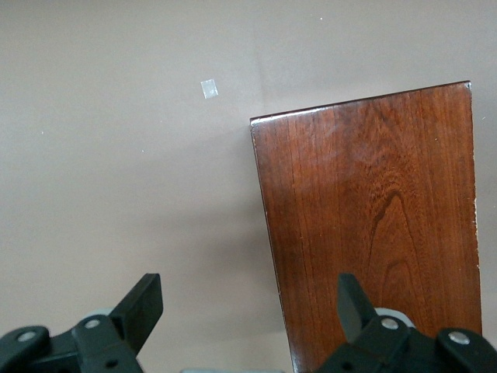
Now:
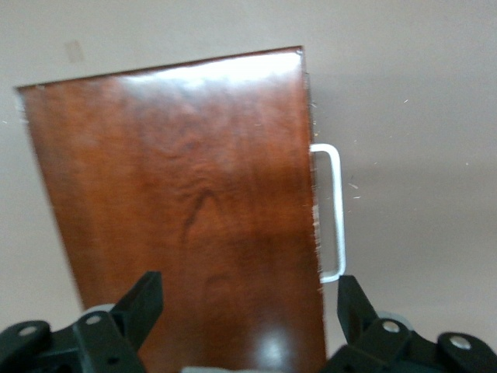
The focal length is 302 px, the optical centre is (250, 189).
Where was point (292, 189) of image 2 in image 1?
[459, 186]
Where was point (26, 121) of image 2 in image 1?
[256, 144]
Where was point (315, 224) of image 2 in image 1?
[475, 212]
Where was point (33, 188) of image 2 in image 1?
[162, 209]
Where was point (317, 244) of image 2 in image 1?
[476, 228]
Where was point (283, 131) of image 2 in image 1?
[454, 142]
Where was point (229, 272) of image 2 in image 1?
[407, 256]
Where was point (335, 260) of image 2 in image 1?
hidden
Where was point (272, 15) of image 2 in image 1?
[376, 54]
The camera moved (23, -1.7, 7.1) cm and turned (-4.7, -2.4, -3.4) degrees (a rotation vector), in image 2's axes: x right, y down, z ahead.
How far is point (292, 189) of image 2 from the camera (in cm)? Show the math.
Same point in image 1: (459, 186)
Lens distortion: small
Without the rotation = (459, 186) rotated by (4.7, 2.4, 3.4) degrees = (479, 174)
Shift in x = 479 - 292 = 187 px
Pixels from centre = 479 - 250 = 229 px
Depth = (focal length * move right - pixels from centre * move ahead) / shift = (302 * 23 - 229 * 7.1) / 187 = (6946 - 1625.9) / 187 = 5320.1 / 187 = 28.4 cm
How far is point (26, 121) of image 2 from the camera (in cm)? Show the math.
Same point in image 1: (256, 144)
Lens distortion: small
Without the rotation = (256, 144) rotated by (4.7, 2.4, 3.4) degrees = (272, 119)
Shift in x = 272 - 26 = 246 px
Pixels from centre = 272 - 250 = 22 px
Depth = (focal length * move right - pixels from centre * move ahead) / shift = (302 * 23 - 22 * 7.1) / 246 = (6946 - 156.2) / 246 = 6789.8 / 246 = 27.6 cm
